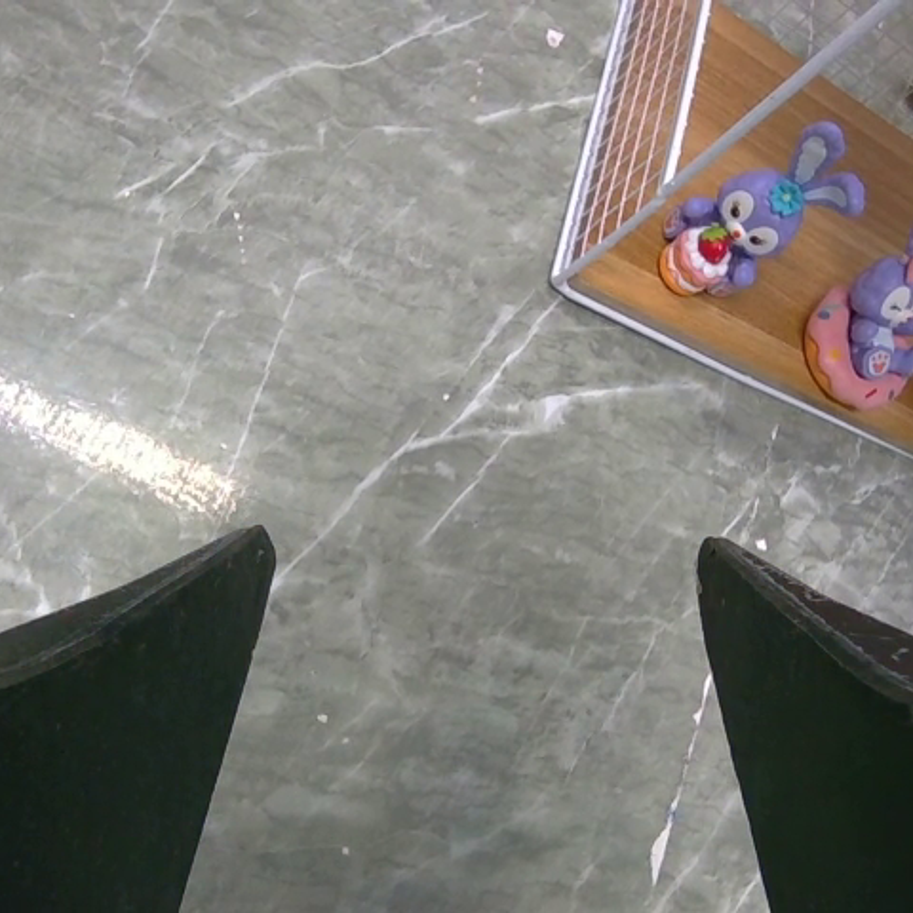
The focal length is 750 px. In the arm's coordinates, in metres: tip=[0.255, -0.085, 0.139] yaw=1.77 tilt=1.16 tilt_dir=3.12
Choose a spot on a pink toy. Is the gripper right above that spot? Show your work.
Pink toy: pixel (828, 352)
Where the gripper would land: (329, 584)
Offset right in the image ~ 0.217 m
Offset up in the image ~ 0.113 m
Image right, in the arm's axes = (cos(yaw), sin(yaw)) = (cos(1.77), sin(1.77)) = (-0.198, 0.980)
Image up, in the arm's axes = (-sin(yaw), cos(yaw)) = (-0.980, -0.198)
Move = offset right * image right + offset up * image up = 0.217 * (-0.198, 0.980) + 0.113 * (-0.980, -0.198) = (-0.154, 0.190) m
Target = tip + move = (0.255, -0.085) + (-0.154, 0.190) = (0.101, 0.105) m
Distance to move = sqrt((-0.154)**2 + 0.190**2) = 0.245 m
Lined up (within 0.02 m)? 0.245 >= 0.02, so no
